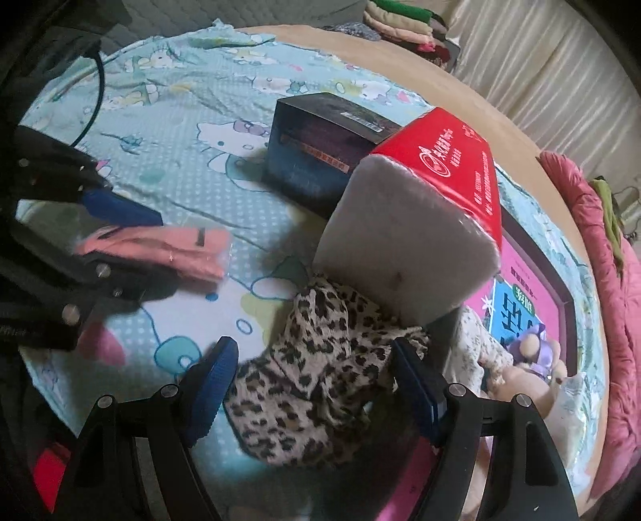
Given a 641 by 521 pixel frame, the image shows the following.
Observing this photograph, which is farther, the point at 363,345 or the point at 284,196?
the point at 284,196

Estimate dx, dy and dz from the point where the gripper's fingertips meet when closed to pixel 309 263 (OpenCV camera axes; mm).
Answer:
(-5, -43, 26)

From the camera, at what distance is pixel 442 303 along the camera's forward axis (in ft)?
0.362

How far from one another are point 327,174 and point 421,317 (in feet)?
0.349

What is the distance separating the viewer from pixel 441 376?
0.081m

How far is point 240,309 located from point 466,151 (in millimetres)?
165

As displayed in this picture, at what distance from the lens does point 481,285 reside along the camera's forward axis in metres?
0.089

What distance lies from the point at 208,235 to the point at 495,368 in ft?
0.652

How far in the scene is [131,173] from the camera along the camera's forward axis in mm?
144

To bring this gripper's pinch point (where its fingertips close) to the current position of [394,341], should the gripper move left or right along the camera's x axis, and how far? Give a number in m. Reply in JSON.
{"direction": "right", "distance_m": 0.035}

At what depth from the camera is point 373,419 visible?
100mm

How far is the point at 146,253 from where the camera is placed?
0.104 meters

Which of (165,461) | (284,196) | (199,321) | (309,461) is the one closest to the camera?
(165,461)

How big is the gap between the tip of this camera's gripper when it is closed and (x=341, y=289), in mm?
31

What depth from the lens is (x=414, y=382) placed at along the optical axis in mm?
82

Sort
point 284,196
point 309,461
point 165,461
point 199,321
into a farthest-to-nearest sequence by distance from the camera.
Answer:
point 284,196, point 199,321, point 309,461, point 165,461

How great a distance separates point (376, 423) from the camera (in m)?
0.100

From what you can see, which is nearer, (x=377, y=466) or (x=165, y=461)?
(x=165, y=461)

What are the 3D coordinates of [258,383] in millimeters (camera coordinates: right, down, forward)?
(-28, 53, 110)

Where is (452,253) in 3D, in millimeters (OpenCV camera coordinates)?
(54, -8, 87)

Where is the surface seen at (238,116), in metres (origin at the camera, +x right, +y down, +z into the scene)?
(-0.081, -0.165, 0.212)

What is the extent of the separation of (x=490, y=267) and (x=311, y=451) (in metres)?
0.109

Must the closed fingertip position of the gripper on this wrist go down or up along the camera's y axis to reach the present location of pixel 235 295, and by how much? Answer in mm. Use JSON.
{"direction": "up", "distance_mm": 25}

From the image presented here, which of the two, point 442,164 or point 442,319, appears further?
point 442,319

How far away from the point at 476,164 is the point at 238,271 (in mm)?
156

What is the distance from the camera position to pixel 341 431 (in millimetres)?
96

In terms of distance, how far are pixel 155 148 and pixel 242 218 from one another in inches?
4.55
